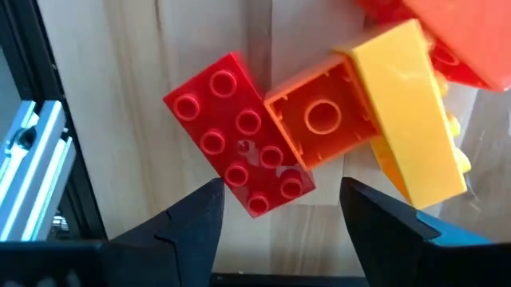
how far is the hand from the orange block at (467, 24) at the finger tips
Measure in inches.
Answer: 3.2 inches
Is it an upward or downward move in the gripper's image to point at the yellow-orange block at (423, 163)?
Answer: up
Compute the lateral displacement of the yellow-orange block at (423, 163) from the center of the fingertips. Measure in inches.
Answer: right: 1.7 inches
